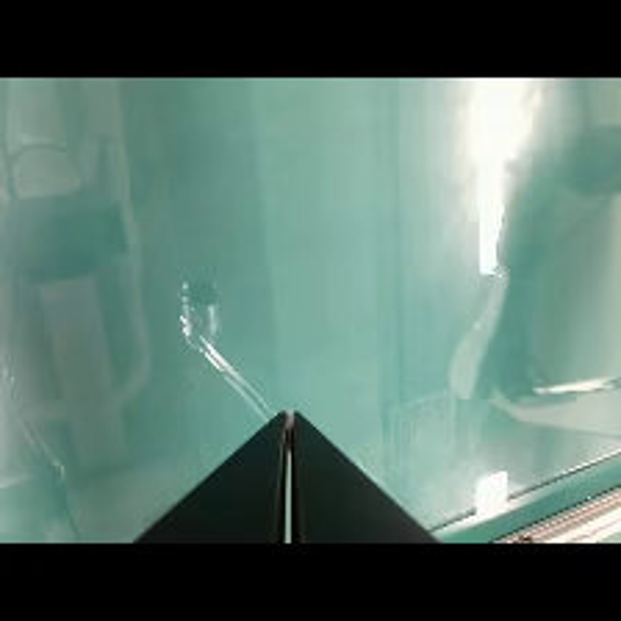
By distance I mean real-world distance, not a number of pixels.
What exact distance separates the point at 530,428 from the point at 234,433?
0.206 meters

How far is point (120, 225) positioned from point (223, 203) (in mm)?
48

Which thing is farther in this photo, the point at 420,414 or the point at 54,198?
the point at 420,414

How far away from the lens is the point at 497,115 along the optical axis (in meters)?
0.356

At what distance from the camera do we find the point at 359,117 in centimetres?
32.6

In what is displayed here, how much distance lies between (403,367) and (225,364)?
10.7cm

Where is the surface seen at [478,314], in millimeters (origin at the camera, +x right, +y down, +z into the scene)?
(111, -4, 390)

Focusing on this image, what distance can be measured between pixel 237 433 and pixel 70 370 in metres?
0.093

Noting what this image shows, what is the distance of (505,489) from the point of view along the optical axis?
44.3cm

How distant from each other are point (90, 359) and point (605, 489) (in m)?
0.381

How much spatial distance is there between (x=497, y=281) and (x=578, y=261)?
0.060 m

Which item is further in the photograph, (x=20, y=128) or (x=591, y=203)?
(x=591, y=203)

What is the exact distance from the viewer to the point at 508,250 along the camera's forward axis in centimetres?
38.6

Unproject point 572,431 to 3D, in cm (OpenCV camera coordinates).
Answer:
(19.2, 7.5, 45.3)

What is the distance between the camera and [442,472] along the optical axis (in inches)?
16.36

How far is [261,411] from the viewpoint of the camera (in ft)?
1.149

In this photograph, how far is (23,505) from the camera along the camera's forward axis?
1.032 feet

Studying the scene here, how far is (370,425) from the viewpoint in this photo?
15.08 inches

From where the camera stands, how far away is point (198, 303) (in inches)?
12.63

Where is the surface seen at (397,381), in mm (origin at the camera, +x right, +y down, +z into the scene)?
(62, 34, 381)

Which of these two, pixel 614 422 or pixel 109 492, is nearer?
pixel 109 492
